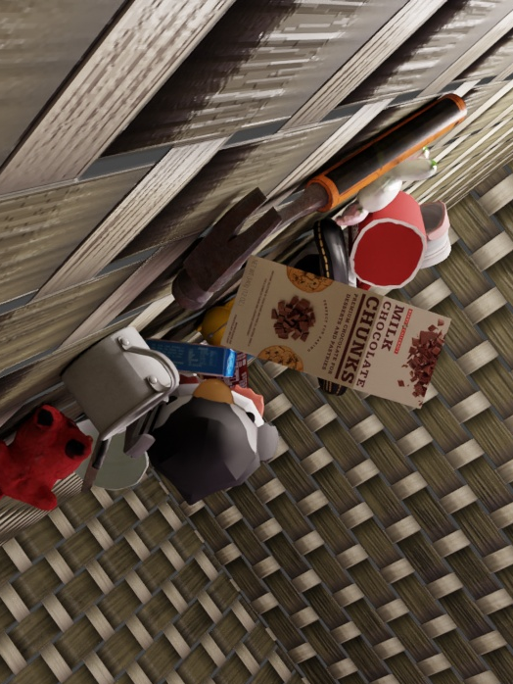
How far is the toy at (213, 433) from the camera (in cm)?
91.9
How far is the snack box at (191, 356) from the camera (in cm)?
99.4
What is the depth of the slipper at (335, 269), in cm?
106.8
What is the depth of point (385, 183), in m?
0.936
